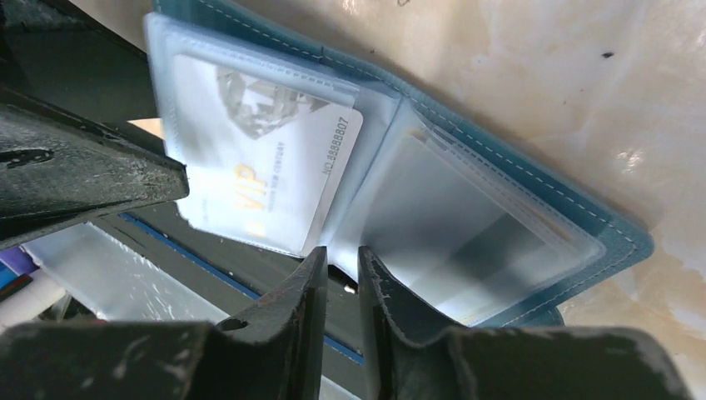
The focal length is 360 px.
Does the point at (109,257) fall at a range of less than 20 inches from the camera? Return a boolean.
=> true
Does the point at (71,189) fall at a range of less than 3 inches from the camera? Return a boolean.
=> false
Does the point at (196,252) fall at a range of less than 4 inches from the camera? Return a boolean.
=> false
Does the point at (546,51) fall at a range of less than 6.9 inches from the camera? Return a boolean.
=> true
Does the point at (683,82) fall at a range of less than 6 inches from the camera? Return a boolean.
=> true
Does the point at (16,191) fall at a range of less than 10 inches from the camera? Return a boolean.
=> true
